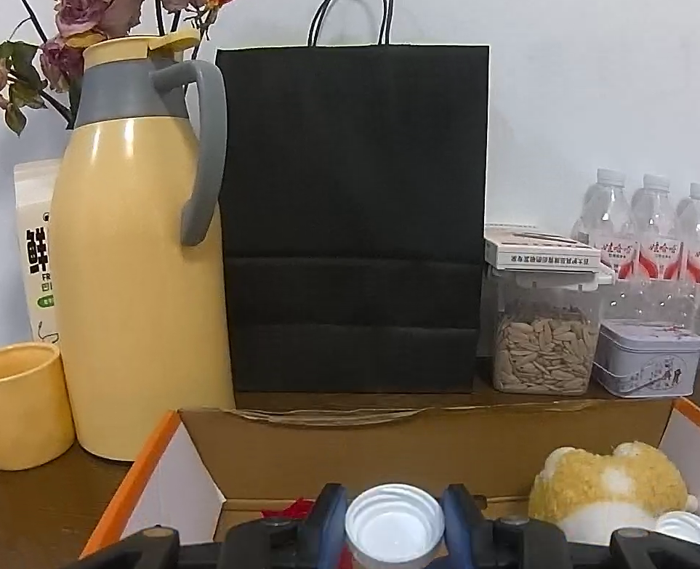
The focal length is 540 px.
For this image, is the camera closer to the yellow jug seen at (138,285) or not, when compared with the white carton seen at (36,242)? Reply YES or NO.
YES.
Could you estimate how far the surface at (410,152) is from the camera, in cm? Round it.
Maybe 47 centimetres.
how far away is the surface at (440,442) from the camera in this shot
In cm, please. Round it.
31 centimetres from the camera.
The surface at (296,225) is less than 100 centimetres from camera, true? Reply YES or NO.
YES.
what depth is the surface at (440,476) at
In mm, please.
316 millimetres or so.
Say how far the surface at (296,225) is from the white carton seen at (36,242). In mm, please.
Somewhere around 239 millimetres.
